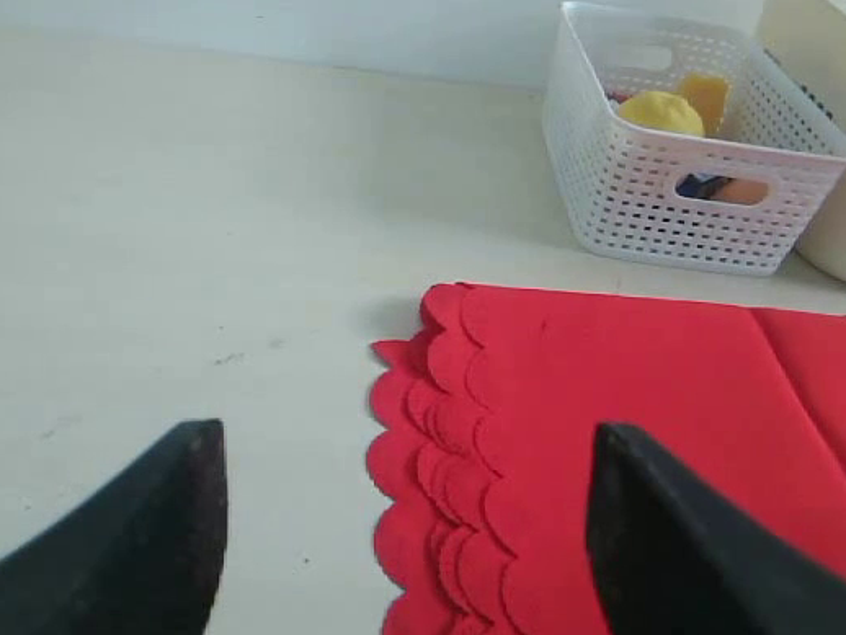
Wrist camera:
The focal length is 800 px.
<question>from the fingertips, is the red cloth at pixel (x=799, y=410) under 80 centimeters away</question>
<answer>Yes.</answer>
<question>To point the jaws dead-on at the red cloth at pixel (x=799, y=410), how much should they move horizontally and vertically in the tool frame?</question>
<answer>Right by 18.9 centimeters, down by 13.3 centimeters.</answer>
